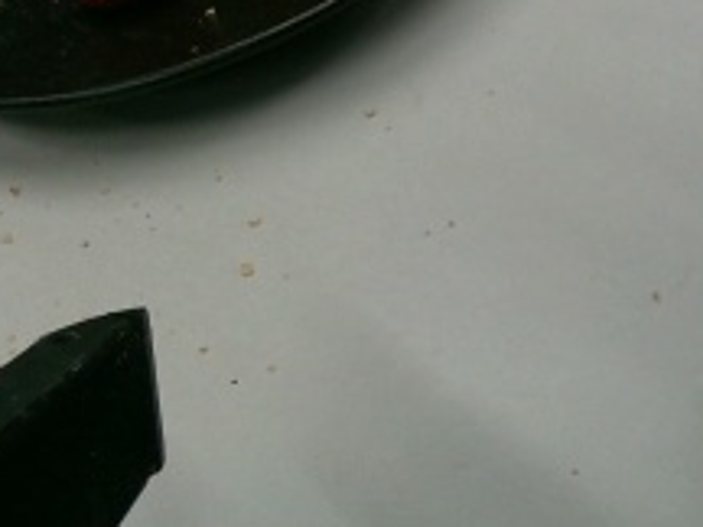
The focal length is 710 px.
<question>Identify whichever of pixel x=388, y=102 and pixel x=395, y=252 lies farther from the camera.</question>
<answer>pixel x=388, y=102</answer>
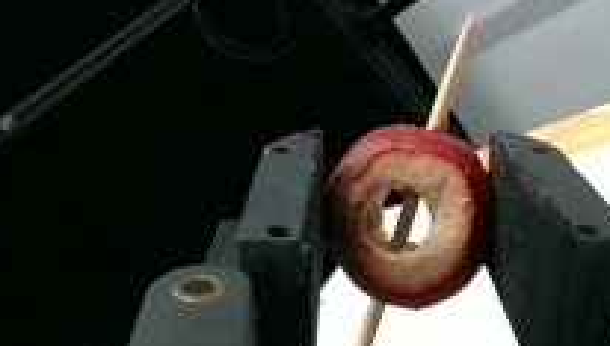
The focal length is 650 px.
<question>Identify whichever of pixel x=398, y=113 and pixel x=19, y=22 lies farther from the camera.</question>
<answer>pixel x=398, y=113</answer>
